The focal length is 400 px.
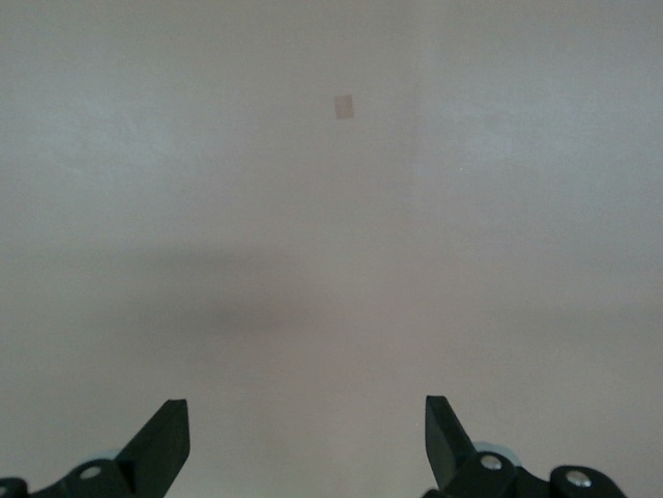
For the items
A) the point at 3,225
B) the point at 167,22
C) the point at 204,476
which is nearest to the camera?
the point at 167,22

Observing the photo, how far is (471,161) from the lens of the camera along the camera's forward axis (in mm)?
526

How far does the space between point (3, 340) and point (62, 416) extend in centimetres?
14.4

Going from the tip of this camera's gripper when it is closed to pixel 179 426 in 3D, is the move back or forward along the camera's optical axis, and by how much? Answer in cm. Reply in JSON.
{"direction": "back", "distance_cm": 2.0}

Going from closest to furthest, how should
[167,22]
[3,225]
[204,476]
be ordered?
1. [167,22]
2. [3,225]
3. [204,476]

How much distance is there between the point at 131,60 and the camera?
0.52 m

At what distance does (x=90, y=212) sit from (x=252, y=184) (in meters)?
0.23

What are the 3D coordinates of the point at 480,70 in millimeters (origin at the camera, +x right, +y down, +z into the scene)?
(184, -231, 504)

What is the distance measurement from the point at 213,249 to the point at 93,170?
0.637 feet

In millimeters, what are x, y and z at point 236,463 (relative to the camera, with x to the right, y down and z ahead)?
(-153, 327, 622)

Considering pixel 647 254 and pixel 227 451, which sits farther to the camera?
pixel 227 451

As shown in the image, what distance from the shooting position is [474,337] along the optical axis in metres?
0.57

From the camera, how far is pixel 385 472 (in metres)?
0.61

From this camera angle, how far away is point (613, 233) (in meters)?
0.54

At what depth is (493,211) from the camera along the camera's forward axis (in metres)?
0.54

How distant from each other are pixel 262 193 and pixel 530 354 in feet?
1.45

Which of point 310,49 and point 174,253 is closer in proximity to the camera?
point 310,49

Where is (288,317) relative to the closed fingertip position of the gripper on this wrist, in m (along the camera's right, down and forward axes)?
(-0.056, 0.030, 0.409)

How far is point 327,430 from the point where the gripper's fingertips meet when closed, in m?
0.49

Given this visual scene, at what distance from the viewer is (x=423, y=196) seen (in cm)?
53.7

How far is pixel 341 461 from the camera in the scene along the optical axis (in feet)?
2.02

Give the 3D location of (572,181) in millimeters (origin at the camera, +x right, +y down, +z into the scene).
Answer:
(313, -95, 525)

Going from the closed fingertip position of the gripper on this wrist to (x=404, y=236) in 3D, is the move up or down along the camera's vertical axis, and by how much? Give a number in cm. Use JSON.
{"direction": "up", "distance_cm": 8.6}

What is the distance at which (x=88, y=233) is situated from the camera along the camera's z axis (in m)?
0.56

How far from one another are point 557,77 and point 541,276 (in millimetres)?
258

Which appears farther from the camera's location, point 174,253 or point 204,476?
point 204,476

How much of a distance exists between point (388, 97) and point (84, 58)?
39.9 cm
